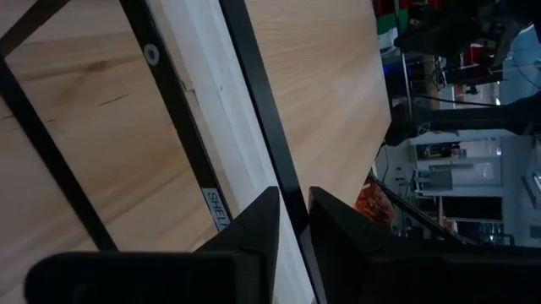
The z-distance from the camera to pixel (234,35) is 0.096 m.
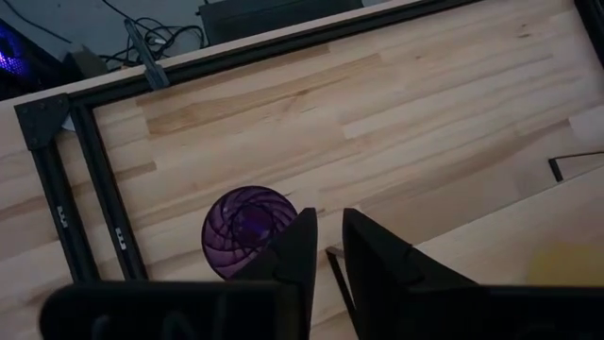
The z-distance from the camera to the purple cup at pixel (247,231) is 0.276 m.
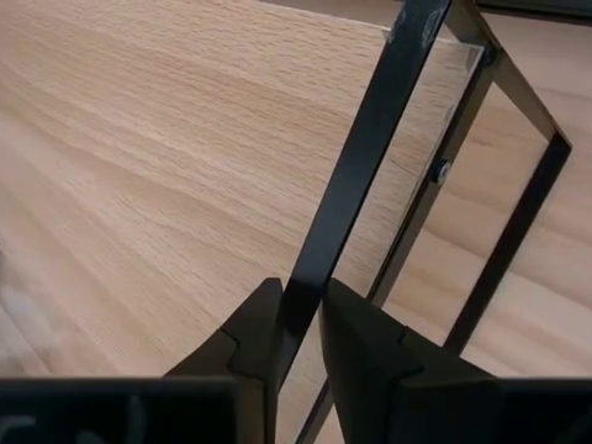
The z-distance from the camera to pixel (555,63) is 0.240 m.
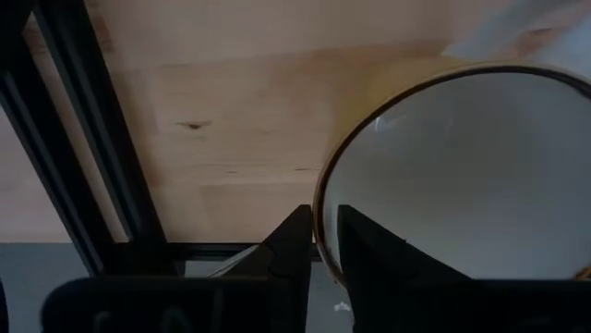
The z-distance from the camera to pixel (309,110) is 0.213 m.
